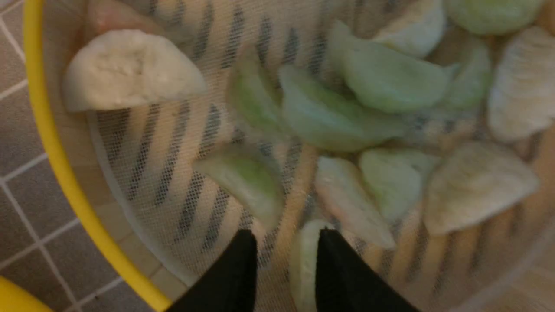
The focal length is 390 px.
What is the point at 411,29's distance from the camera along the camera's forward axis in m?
0.160

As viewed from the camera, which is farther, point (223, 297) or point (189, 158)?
point (189, 158)

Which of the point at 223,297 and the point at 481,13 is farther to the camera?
the point at 481,13

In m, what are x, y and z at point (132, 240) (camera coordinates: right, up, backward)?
(-0.058, -0.031, -0.155)

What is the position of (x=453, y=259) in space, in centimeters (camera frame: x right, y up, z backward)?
(7.7, -4.4, -17.4)

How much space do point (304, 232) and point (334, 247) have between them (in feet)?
0.242

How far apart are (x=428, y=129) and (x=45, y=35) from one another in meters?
0.159

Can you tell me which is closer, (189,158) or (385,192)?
(385,192)

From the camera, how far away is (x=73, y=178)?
136mm

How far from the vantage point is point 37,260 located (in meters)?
0.206

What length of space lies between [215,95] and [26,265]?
0.449ft

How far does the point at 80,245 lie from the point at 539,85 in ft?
0.765

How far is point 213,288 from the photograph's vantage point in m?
0.082

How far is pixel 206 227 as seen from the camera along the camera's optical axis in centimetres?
17.8

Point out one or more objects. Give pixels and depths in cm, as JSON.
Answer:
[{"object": "steamer basket", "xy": [56, 152], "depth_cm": 13.4}, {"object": "dumpling", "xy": [304, 268], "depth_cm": 16.8}]

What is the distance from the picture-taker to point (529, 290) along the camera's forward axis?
17.5 cm

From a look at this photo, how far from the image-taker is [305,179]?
17.8 centimetres

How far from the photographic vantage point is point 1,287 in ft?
0.488
